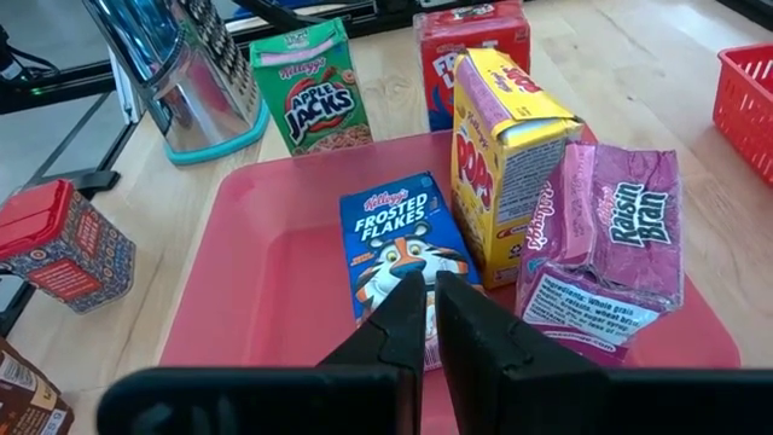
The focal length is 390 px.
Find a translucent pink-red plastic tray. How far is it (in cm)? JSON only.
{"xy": [263, 313], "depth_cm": 27.6}
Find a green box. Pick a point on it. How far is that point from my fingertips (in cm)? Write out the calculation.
Where the fingertips would meet: pixel (426, 286), depth ~ 10.9 cm
Green box: pixel (298, 59), depth ~ 28.3 cm
Forward = object depth - fingertip depth = 28.3 - 10.9 = 17.4 cm
Right of the fingertips ~ -7.5 cm
Down from the fingertips ~ -13.5 cm
Straight-line distance = sqrt(forward**2 + right**2 + down**2) = sqrt(17.4**2 + (-7.5)**2 + (-13.5)**2) = 23.3 cm
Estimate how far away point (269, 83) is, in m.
0.29
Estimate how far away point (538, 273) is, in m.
0.14
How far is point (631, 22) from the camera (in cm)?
45.0
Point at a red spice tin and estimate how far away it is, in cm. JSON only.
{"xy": [65, 249], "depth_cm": 26.9}
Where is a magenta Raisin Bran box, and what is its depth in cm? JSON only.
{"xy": [602, 272], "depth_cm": 12.3}
